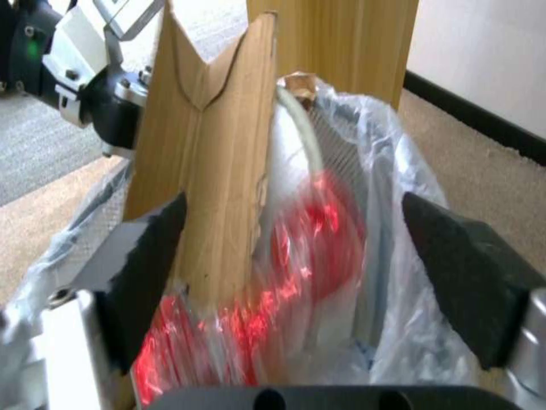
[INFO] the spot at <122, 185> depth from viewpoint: 0.19 metres
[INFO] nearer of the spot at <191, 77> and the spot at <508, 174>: The spot at <191, 77>
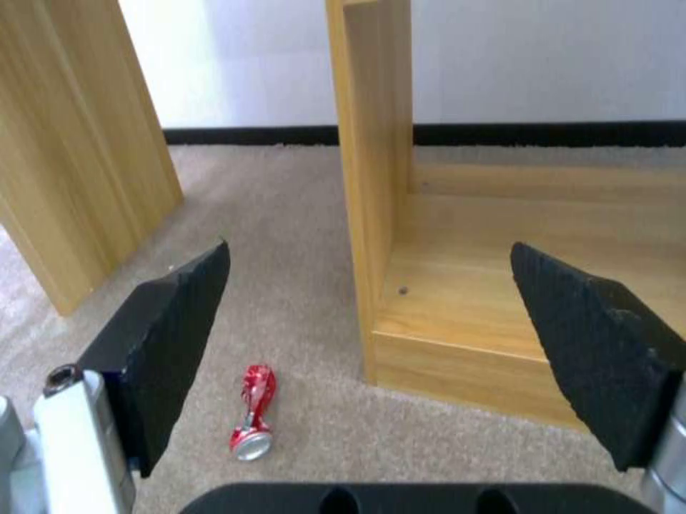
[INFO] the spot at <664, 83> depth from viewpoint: 0.77 metres
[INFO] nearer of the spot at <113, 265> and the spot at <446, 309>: The spot at <446, 309>
